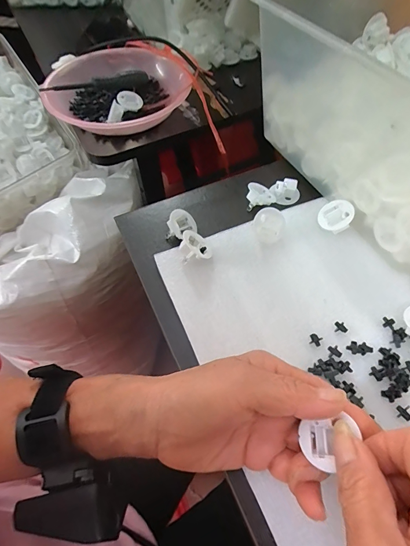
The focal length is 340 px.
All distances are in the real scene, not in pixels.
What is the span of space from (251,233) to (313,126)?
0.455 ft

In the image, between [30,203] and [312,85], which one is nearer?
[312,85]

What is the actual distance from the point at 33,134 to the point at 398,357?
56.6 centimetres

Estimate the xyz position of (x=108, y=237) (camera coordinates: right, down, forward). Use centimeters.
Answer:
(-14.6, -5.3, 50.5)

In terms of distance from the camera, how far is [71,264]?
1.600ft

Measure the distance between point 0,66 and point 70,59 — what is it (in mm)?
142

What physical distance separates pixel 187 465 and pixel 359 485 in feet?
0.331

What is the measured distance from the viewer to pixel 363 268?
0.308 meters

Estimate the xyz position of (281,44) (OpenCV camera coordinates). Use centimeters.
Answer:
(7.9, -23.8, 35.1)

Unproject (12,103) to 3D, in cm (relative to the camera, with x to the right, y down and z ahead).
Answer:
(-30.0, -26.5, 52.4)

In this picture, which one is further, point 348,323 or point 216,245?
point 216,245

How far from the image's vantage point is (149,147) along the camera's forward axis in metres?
0.451

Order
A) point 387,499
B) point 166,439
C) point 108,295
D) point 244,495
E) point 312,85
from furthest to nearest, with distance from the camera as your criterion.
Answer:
point 108,295 > point 312,85 > point 244,495 > point 166,439 > point 387,499

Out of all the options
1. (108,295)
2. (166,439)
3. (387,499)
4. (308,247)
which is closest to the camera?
(387,499)

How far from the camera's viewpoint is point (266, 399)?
0.603ft

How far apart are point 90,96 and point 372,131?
0.384 meters

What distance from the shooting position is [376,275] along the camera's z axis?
303 mm

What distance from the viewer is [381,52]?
1.217 feet

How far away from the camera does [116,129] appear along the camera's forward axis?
423 millimetres

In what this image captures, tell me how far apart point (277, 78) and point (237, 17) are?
0.192m

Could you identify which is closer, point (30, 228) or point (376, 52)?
point (376, 52)

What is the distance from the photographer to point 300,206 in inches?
14.01

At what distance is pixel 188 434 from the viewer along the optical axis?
0.627 ft
